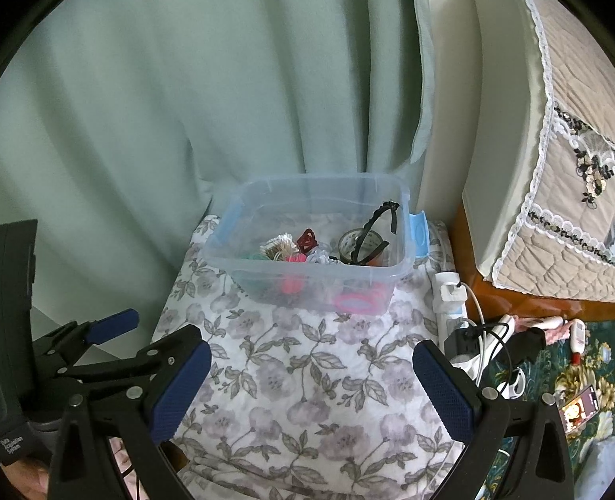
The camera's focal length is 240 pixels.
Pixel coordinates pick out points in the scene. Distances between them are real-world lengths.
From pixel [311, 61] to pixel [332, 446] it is 55 centimeters.
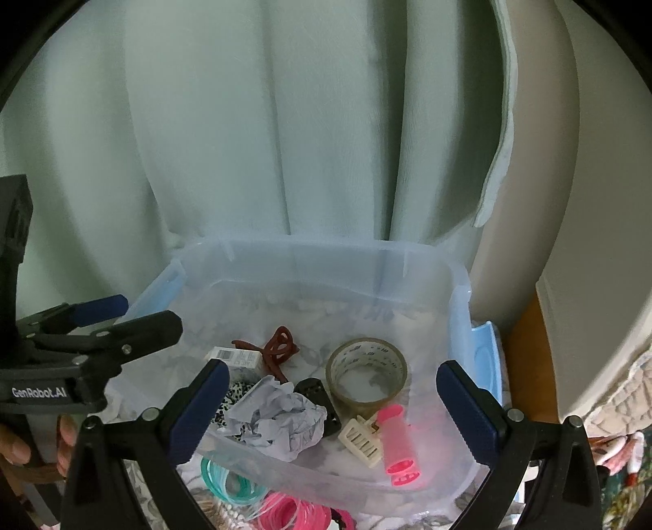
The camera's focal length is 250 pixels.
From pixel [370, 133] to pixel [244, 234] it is 17 centimeters.
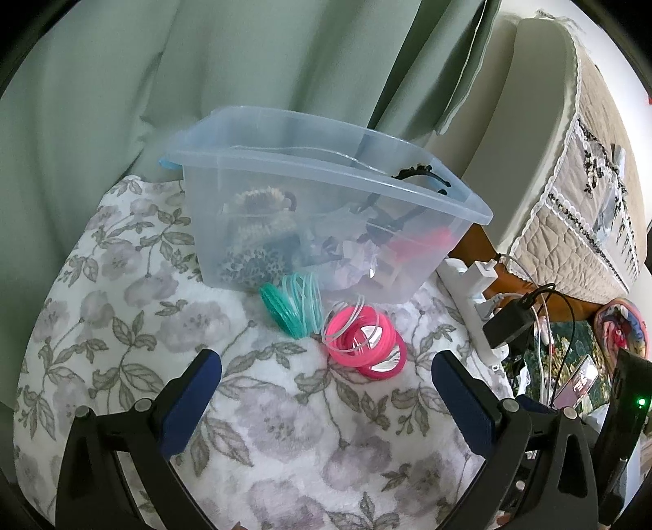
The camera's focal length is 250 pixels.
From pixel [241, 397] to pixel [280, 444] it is 5 centimeters.
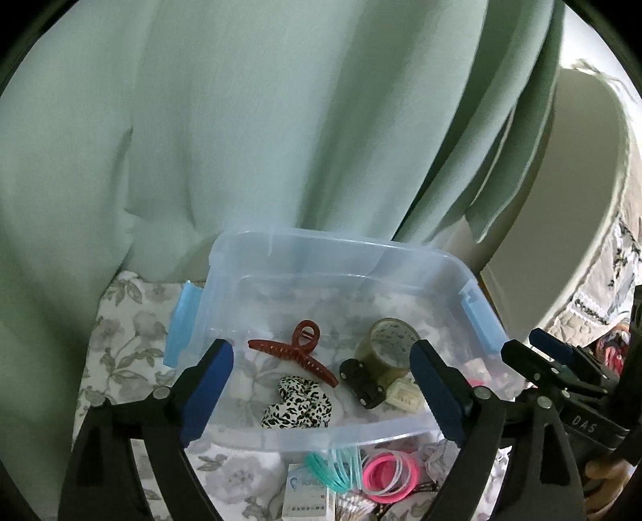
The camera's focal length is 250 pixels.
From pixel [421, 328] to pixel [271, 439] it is 37 centimeters.
